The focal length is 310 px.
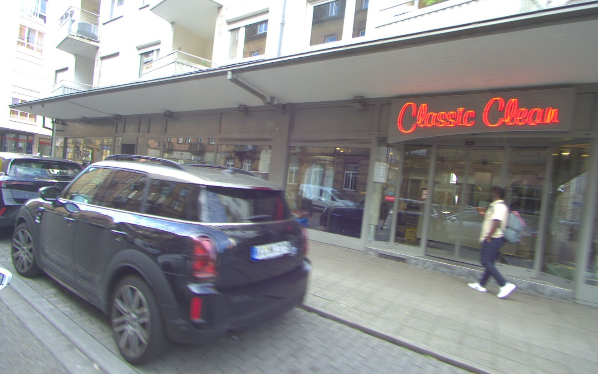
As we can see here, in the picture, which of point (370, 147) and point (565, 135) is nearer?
point (565, 135)

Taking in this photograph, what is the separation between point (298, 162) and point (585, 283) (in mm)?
6298

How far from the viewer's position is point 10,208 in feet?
16.9

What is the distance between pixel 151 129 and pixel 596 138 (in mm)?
12615

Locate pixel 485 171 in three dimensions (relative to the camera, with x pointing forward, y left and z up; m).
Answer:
(9.90, -5.96, 0.73)

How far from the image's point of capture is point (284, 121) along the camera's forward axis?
26.7 feet

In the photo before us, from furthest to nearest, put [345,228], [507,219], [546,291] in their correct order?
[345,228] > [546,291] > [507,219]

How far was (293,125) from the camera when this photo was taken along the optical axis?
8.11 m

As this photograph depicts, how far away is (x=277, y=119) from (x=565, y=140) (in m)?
6.06

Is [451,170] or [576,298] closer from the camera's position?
[576,298]

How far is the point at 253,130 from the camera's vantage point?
886cm

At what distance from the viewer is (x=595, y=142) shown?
191 inches

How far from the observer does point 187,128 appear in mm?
10597

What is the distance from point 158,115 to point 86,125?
6182 millimetres

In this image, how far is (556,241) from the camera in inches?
283

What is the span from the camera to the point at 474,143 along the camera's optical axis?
20.3 ft

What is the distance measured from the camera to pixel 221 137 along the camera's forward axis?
377 inches

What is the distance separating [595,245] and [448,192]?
5401 millimetres

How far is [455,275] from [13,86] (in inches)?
1357

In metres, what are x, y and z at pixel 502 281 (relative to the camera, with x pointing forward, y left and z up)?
(4.70, -3.08, -1.27)

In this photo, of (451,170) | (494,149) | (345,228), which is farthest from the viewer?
(451,170)

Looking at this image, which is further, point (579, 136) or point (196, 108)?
point (196, 108)

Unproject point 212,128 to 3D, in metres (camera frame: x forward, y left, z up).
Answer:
(9.88, 2.83, 2.06)
